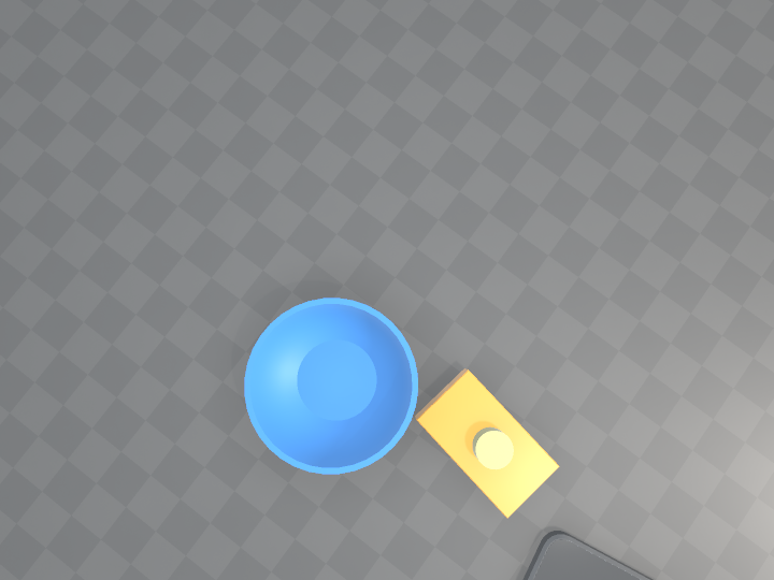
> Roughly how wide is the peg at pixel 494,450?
roughly 19 millimetres
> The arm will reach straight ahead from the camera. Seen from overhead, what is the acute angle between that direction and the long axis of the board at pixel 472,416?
roughly 44°
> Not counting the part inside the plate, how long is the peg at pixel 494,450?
roughly 10 millimetres
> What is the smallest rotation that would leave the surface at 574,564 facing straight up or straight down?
roughly 0°
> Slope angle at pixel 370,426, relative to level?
roughly 50°
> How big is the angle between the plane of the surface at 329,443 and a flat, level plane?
roughly 53°
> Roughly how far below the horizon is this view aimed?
roughly 84°
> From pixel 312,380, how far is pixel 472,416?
roughly 89 millimetres
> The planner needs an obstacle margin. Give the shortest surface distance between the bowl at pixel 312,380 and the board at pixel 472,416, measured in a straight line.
roughly 11 millimetres
